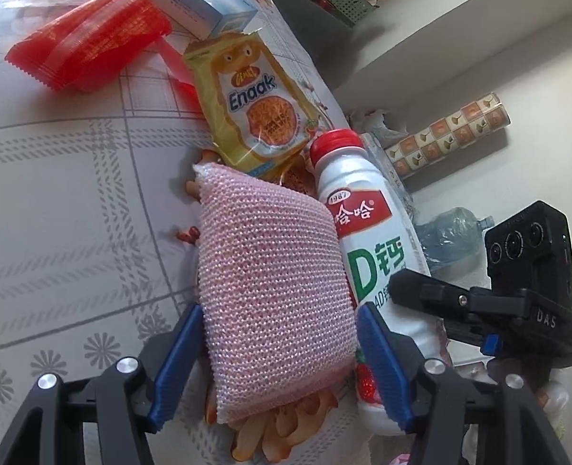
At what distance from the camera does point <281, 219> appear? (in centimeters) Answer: roughly 12.9 cm
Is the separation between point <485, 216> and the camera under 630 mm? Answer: no
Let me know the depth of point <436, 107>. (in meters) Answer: roughly 1.432 m
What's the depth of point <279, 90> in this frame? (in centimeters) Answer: roughly 17.6 cm
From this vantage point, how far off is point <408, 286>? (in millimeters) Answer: roughly 135 mm
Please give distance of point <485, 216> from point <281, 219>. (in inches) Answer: roughly 64.3 in
